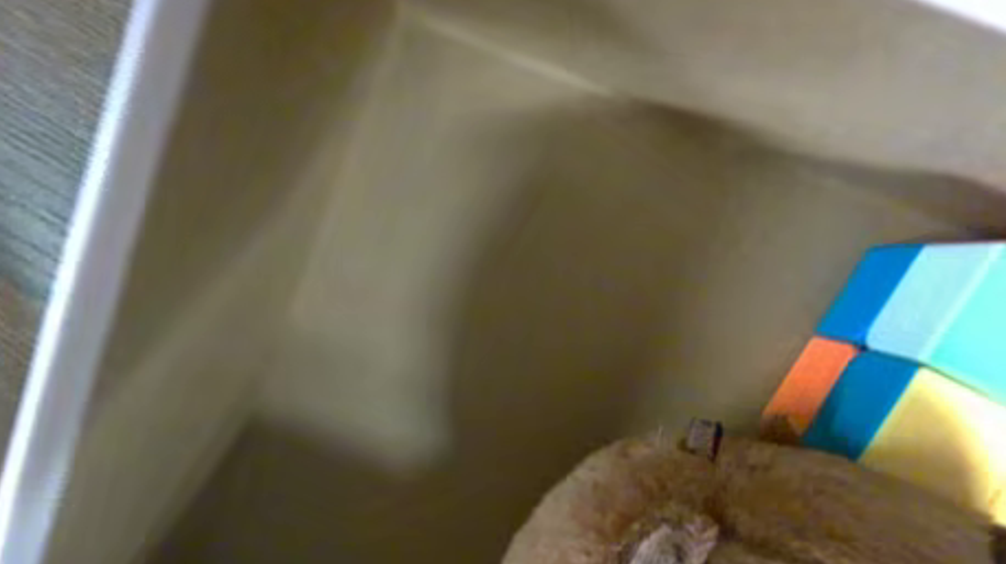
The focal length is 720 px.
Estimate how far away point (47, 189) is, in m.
0.203
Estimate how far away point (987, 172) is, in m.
0.129
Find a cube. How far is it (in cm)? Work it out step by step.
Location: (969, 308)
Opposite edges: (951, 376), (1003, 243)
Apparent span = sqrt((1003 - 951)^2 + (376 - 243)^2) = 143 px
Actual span ≈ 2.5 cm
Distance = focal length * actual span / apparent span = 720 * 2.5 / 143 = 12.6 cm
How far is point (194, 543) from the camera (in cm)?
21.1
